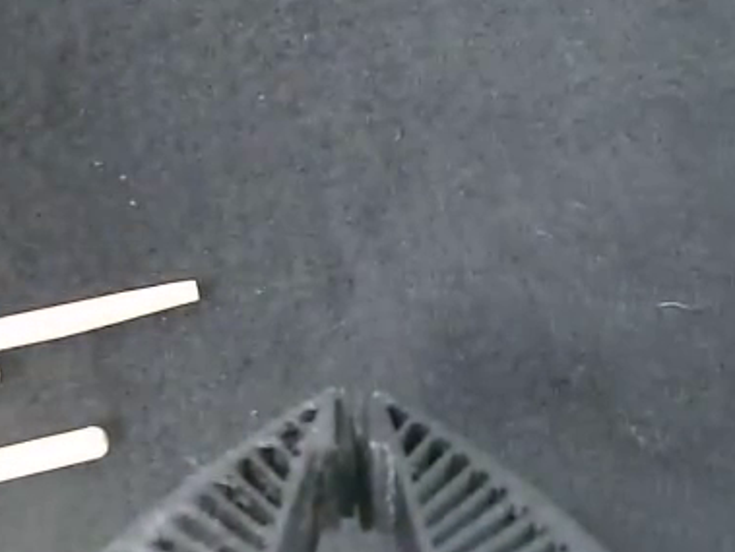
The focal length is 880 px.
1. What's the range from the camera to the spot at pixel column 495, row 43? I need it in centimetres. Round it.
Somewhere near 19 cm.
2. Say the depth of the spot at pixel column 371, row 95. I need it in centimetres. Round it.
Depth: 18 cm.
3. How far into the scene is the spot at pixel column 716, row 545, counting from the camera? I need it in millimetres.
Depth: 154 mm.
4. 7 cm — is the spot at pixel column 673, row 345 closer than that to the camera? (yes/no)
no
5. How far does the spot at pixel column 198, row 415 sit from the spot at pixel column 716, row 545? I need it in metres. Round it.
It comes to 0.10 m.
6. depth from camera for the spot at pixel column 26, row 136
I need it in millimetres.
It's about 182 mm away.
